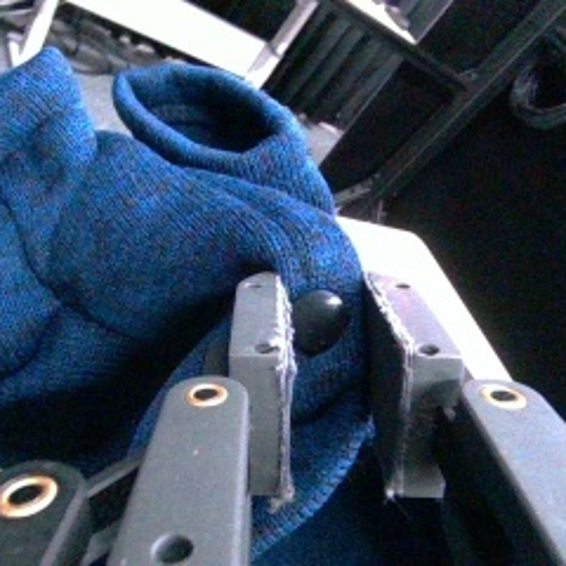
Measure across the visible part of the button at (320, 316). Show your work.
Real size ≈ 1.3 cm
Endpoints: (320, 291), (320, 352)
Size in pixels = 352 - 291 = 61 px
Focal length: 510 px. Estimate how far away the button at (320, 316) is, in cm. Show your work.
Depth = focal length × real size / size in pixels = 510 × 1.3 / 61 = 10.9 cm
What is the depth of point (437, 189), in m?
1.760
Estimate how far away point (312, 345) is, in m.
0.108
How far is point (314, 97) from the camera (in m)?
2.592
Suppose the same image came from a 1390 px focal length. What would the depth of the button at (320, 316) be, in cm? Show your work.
Depth = focal length × real size / size in pixels = 1390 × 1.3 / 61 = 29.6 cm
